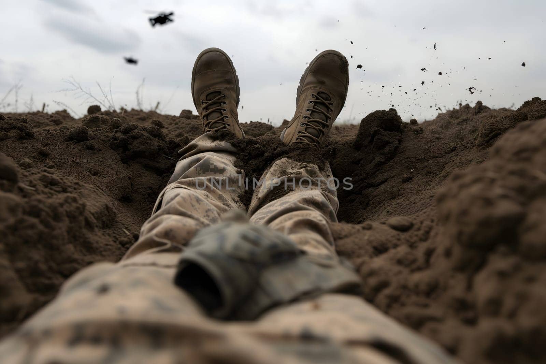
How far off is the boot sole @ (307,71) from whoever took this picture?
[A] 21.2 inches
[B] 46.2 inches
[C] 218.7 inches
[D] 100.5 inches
B
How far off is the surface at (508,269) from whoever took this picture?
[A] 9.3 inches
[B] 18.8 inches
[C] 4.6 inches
B
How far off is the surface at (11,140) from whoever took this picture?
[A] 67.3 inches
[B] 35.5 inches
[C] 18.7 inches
B
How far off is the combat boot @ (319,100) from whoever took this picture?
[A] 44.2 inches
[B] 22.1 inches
A
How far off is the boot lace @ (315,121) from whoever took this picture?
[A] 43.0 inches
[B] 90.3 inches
A
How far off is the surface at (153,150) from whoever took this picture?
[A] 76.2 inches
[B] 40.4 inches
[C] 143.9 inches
B
